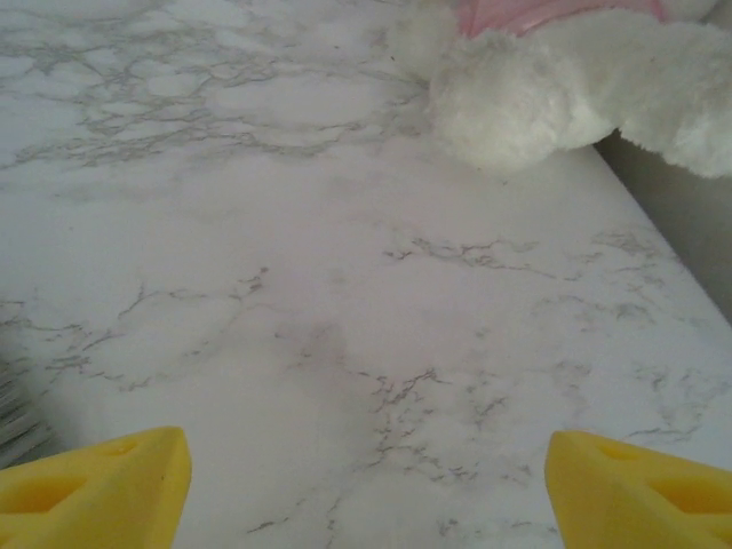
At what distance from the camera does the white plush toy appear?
19.5 centimetres
